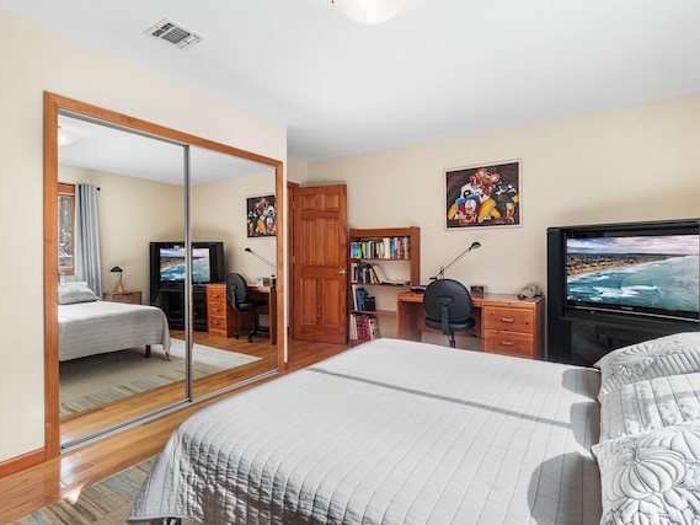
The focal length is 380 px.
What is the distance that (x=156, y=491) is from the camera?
1.27 metres

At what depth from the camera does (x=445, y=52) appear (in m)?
2.44

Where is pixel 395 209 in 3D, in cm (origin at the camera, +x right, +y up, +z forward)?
(56, 65, 459)

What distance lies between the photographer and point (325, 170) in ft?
16.9

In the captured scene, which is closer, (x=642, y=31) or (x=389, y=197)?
(x=642, y=31)

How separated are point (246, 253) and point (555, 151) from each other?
3.11 meters

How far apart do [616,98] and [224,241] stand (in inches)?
139

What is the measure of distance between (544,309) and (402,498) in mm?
3346

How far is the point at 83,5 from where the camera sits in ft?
6.43

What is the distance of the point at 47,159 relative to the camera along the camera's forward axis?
210cm

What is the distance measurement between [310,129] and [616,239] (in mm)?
2968

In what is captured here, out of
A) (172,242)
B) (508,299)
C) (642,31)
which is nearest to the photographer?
(642,31)

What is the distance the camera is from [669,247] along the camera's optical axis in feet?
9.24

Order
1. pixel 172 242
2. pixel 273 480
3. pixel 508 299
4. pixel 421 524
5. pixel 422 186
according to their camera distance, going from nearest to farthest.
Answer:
pixel 421 524, pixel 273 480, pixel 172 242, pixel 508 299, pixel 422 186

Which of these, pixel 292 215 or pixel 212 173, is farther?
pixel 292 215

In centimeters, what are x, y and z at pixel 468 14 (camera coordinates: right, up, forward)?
(65, 136, 207)

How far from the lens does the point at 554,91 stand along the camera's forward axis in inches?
120

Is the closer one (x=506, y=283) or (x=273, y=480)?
(x=273, y=480)

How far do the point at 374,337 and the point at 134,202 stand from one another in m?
2.99

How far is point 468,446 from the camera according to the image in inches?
44.3

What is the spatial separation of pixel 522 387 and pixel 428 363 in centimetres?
48

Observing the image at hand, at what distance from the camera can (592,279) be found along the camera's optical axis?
3195mm

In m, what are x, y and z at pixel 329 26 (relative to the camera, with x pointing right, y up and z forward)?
(-0.12, 1.36, 2.16)
